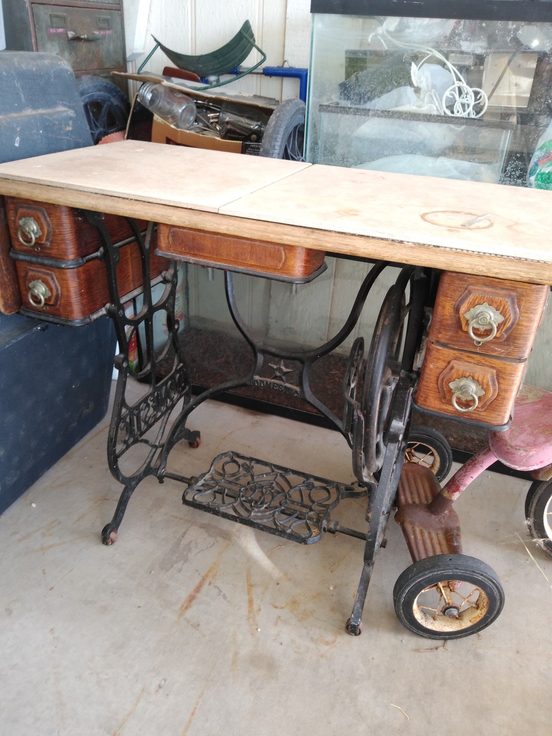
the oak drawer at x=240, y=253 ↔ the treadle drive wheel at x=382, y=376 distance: 0.33 meters.
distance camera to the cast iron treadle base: 1.88 meters.
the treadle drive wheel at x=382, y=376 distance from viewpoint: 1.44 meters.
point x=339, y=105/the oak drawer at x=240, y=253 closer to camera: The oak drawer at x=240, y=253.
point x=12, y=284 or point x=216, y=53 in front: Point x=12, y=284.
